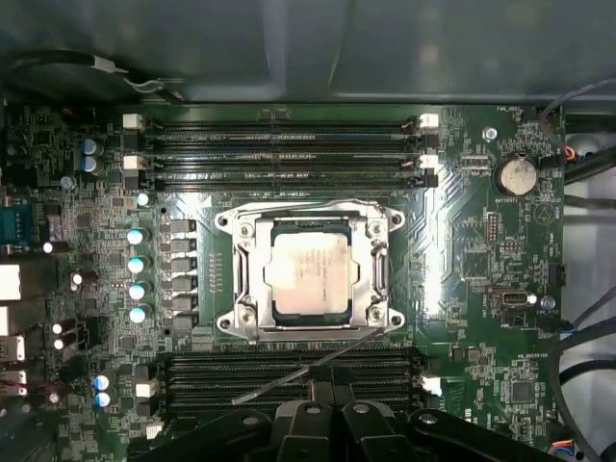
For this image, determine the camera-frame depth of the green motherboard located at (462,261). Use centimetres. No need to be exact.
about 22 centimeters

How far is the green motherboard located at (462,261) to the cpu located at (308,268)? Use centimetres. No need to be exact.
about 9 centimeters

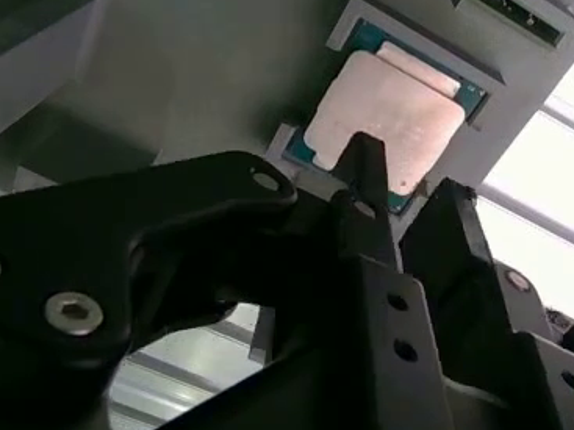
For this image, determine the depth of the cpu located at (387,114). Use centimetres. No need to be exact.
about 20 centimeters

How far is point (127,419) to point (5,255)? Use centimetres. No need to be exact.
about 28 centimeters

